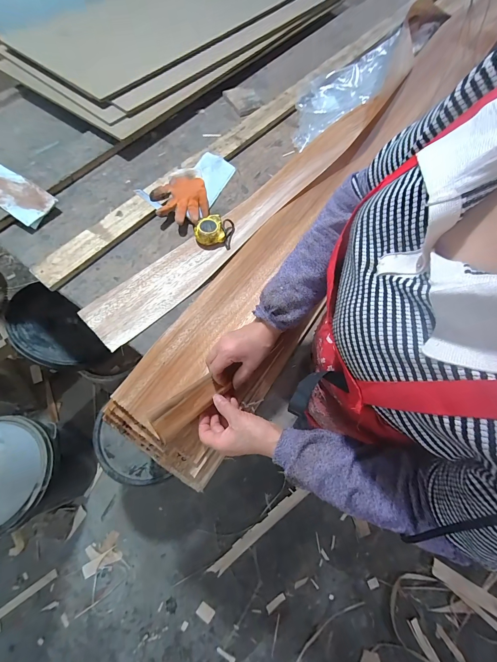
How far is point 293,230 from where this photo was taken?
655 mm

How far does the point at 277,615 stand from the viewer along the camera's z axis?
1.063 m

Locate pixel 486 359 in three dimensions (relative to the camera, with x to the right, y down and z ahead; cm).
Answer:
(16.0, 1.9, 18.4)

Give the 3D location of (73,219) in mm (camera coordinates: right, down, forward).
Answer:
(-443, -283, 693)

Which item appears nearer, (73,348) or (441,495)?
(441,495)

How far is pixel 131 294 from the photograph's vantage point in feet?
2.009

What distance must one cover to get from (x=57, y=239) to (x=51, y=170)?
0.225m

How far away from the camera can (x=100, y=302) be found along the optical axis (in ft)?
1.938

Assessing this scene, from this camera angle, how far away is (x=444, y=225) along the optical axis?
0.676 ft

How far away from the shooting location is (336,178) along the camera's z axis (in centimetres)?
74.9

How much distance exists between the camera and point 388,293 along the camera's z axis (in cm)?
24.8

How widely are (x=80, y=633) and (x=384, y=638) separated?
3.854 ft

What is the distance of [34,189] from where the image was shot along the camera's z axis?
69.3 centimetres

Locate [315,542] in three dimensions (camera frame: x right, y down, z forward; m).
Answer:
(0.288, 0.905, 1.171)

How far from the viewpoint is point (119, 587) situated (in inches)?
42.49

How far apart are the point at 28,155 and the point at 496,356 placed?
1.142 metres

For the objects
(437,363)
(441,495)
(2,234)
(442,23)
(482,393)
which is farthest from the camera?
(442,23)

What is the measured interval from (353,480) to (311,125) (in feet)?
3.286

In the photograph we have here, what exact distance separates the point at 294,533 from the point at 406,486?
42.79 inches

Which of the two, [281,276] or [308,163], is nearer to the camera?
[281,276]

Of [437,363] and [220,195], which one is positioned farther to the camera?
[220,195]

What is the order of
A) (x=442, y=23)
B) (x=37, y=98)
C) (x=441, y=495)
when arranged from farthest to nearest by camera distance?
(x=442, y=23) > (x=37, y=98) > (x=441, y=495)

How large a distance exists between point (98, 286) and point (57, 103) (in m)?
0.672
